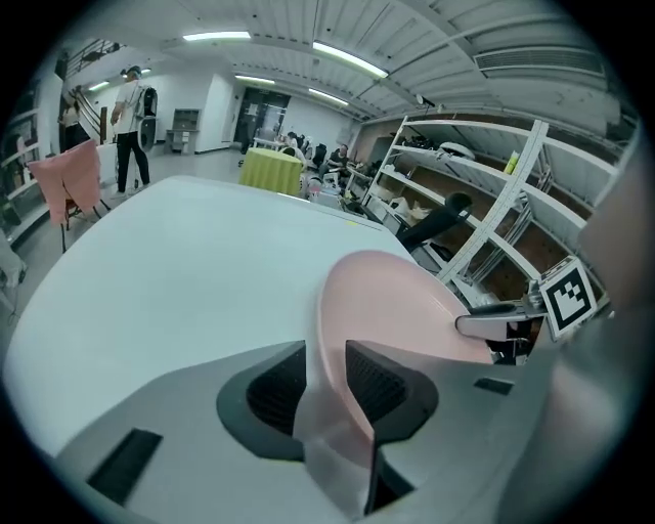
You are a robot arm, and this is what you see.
Operator: Quick check: how far is the spot at (412, 300) from the spot at (451, 245), in mm?
Robot: Between the spot at (412, 300) and the spot at (451, 245), the distance is 2056 mm.
Operator: Is the spot at (412, 300) less than 100 mm away from where the picture was taken? Yes or no?
Robot: no
Operator: Camera-to-spot at (451, 245) range, in mm?
Robot: The range from the camera to the spot at (451, 245) is 1612 mm.
Operator: Estimate the distance that separates the spot at (366, 349) and the spot at (214, 218). Give it in mm.
Robot: Between the spot at (366, 349) and the spot at (214, 218), the distance is 256 mm.
Operator: The spot at (342, 273) is how far from the camera, in mm?
Robot: From the viewpoint of this photo, the spot at (342, 273) is 169 mm away.
Operator: Are the camera and the spot at (366, 349) separated by more than 40 mm? Yes or no?
Robot: yes
